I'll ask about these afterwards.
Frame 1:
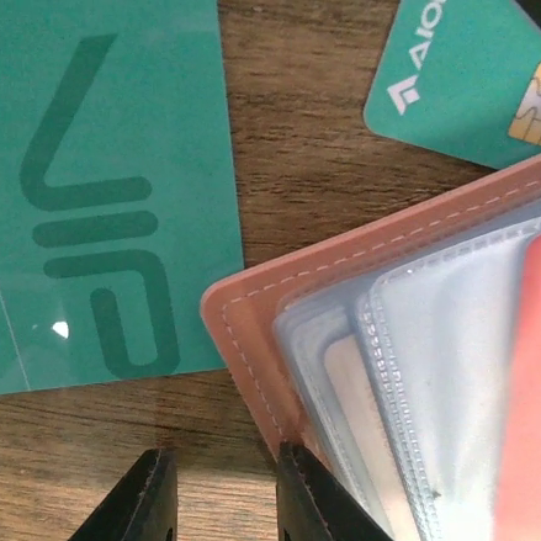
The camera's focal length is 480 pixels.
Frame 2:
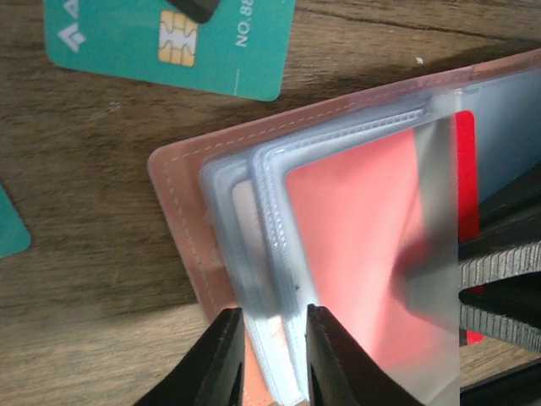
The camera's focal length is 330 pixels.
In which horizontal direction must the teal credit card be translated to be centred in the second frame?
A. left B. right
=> B
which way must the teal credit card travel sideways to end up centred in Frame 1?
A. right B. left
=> A
